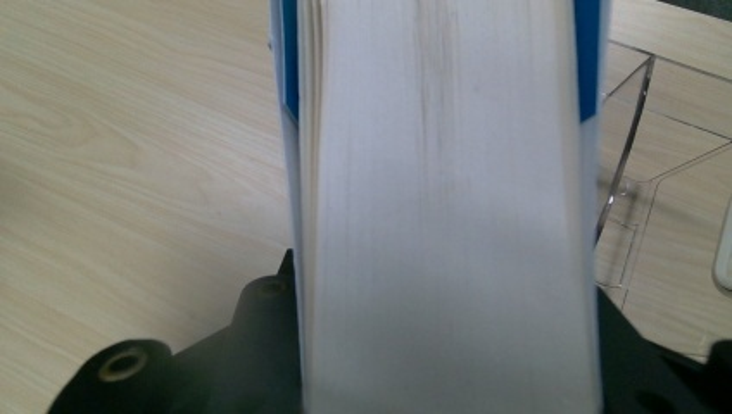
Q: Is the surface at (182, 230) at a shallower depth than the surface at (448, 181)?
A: No.
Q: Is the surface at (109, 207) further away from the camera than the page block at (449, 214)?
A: Yes.
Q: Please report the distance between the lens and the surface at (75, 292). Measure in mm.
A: It's about 309 mm away.
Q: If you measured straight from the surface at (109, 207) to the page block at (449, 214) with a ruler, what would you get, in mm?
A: Around 357 mm.
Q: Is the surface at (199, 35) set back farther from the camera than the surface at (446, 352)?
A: Yes.
